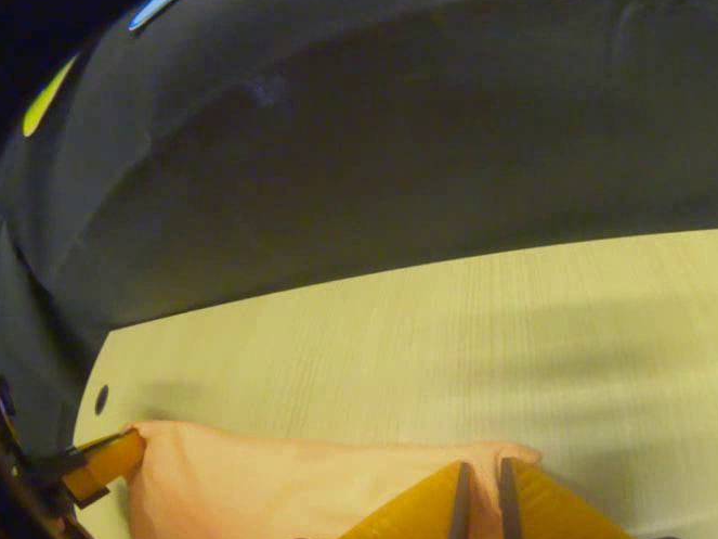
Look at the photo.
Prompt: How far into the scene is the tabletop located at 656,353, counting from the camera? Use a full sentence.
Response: The distance between the lens and the tabletop located at 656,353 is 13.0cm.

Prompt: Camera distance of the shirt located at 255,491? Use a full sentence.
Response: From where the picture was taken, the shirt located at 255,491 is about 18.1cm away.

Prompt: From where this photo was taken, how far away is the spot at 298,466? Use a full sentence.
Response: The spot at 298,466 appears at a camera distance of 18.5cm.

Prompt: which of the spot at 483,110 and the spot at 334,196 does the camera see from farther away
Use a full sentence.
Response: Of the spot at 483,110 and the spot at 334,196, the one farther from the camera is the spot at 334,196.

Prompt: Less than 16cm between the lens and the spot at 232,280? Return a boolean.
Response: False

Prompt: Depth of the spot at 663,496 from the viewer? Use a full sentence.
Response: Seen from the camera, the spot at 663,496 lies at a depth of 7.5cm.

